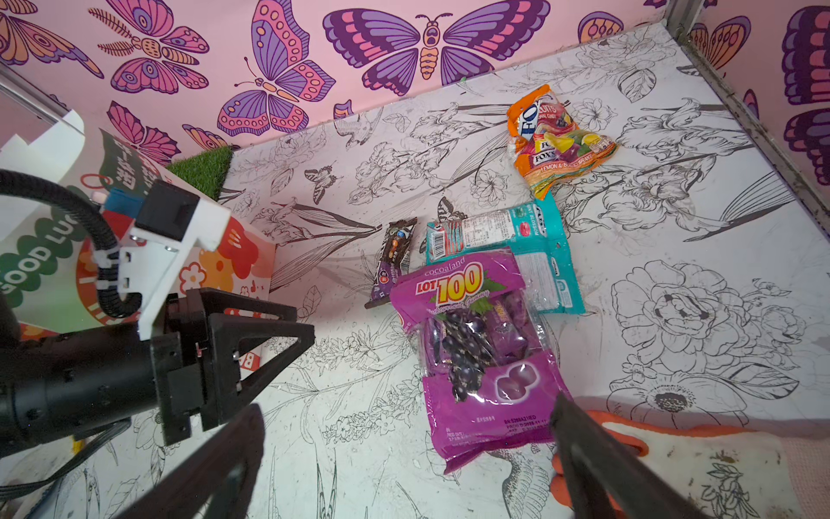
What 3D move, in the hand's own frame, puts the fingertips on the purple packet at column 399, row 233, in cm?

Left by 1.4 cm, down by 6.0 cm, forward by 29.3 cm

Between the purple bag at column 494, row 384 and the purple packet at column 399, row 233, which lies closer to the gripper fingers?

The purple bag

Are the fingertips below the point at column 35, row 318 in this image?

Yes

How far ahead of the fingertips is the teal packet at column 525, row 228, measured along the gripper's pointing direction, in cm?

25.2 cm

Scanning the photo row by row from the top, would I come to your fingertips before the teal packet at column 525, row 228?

No

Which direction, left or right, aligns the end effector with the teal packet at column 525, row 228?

Right

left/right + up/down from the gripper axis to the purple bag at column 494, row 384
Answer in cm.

Right by 7.1 cm, down by 11.3 cm

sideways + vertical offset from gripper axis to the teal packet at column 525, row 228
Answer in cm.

Right by 13.3 cm, down by 3.7 cm

